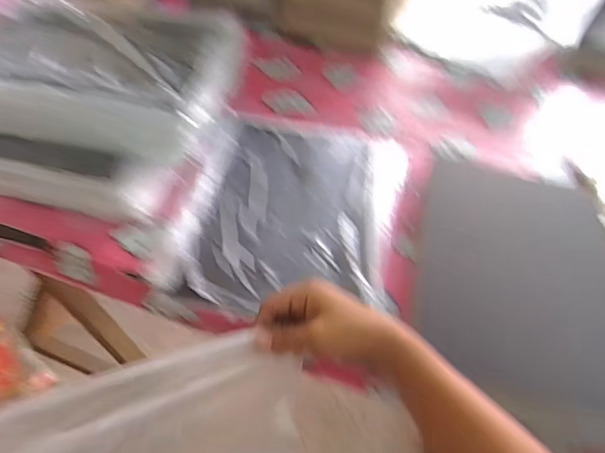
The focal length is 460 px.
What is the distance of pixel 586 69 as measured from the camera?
1.277 m

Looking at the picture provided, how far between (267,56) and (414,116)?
0.348 meters

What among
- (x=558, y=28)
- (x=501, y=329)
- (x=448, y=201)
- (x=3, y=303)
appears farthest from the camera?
(x=3, y=303)

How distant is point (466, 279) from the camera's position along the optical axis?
81.0 cm

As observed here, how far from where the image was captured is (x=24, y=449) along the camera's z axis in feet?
1.183

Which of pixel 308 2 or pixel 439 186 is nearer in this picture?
pixel 439 186

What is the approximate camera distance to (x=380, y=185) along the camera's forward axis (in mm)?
727

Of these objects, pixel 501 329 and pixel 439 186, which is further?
pixel 439 186

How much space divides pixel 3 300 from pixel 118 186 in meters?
1.033

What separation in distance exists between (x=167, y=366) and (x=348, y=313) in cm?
15.9

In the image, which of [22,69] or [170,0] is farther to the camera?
[170,0]

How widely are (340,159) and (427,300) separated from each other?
31.8cm

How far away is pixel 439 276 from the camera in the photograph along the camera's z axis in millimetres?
853

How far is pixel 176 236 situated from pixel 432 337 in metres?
0.515

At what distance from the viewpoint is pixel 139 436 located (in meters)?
0.389

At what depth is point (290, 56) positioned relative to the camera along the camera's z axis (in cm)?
102.4

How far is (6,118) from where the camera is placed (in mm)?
607

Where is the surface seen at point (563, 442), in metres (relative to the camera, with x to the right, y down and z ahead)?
(0.365, 0.303, 0.653)

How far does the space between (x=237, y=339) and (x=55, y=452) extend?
17.1 cm

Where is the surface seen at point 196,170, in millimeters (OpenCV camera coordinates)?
(-160, -84, 690)

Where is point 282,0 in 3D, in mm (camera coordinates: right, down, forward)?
(-46, -521, 1055)

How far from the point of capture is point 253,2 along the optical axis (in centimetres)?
107.5

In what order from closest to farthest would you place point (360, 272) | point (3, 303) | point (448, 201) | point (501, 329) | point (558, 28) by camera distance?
point (360, 272) < point (501, 329) < point (448, 201) < point (558, 28) < point (3, 303)
